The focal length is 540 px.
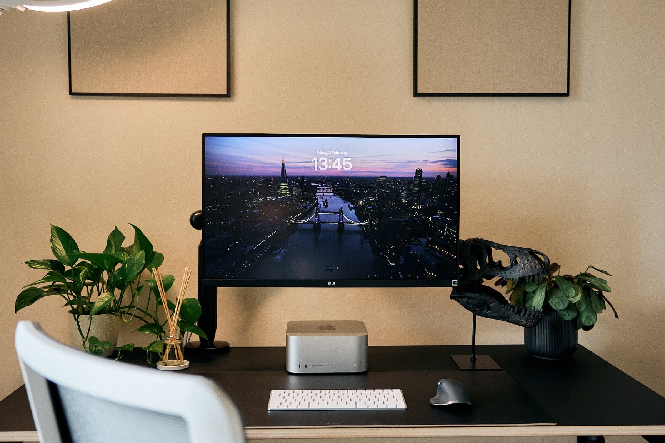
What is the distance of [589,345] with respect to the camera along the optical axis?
194cm

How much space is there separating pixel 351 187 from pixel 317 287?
0.37 m

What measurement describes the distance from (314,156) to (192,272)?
2.22 ft

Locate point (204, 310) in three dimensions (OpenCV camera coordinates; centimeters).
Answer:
(-40, 28, 169)

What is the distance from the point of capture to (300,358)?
58.4 inches

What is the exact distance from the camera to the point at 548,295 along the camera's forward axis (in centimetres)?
158

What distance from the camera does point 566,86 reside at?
1.87 metres

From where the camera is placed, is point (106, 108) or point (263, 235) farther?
point (106, 108)

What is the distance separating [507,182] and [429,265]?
56cm

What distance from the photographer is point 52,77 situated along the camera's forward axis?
1840 mm

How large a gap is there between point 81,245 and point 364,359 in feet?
3.54

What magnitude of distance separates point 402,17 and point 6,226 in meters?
1.56

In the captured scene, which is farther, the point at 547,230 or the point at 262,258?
the point at 547,230

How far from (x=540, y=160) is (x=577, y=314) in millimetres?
582

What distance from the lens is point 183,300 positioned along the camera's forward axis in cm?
156

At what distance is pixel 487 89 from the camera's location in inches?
73.6

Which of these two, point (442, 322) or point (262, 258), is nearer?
point (262, 258)

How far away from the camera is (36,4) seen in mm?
1260

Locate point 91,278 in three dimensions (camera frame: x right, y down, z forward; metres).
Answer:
(-0.71, 0.17, 1.58)

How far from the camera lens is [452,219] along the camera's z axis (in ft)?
5.06

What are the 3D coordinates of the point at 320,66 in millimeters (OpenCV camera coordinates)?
(-40, -544, 1874)
